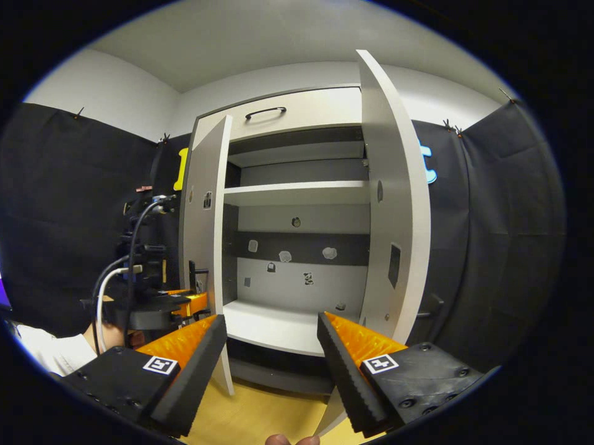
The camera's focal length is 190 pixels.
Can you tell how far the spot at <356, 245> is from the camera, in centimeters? The spot at <356, 245> sits about 56.7 cm away.
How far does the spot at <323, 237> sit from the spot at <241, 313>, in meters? About 0.402 m, straight-line.
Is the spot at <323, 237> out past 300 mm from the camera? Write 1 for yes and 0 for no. 1
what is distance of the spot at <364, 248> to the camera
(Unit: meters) Depth: 0.557 m.
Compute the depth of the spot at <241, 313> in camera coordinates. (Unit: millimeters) Around 546 mm.
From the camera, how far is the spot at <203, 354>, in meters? 0.069 m or so.
